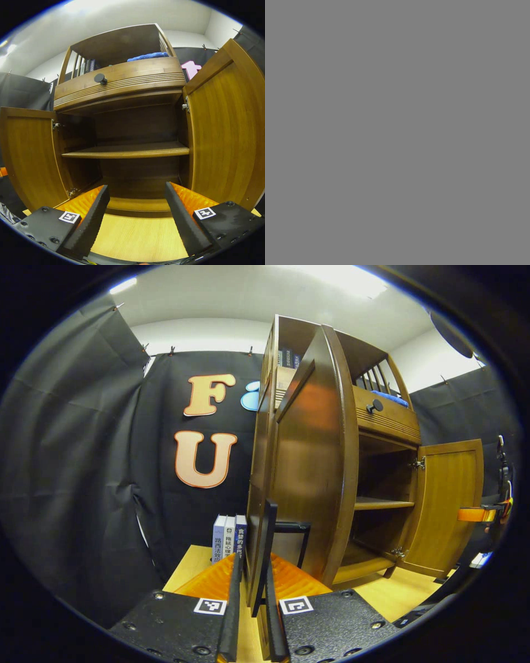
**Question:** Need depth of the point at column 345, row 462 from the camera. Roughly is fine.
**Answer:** 117 millimetres.

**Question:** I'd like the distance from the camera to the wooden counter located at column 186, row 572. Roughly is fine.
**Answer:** 523 millimetres.

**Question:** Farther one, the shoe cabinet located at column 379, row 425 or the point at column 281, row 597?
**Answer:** The shoe cabinet located at column 379, row 425.

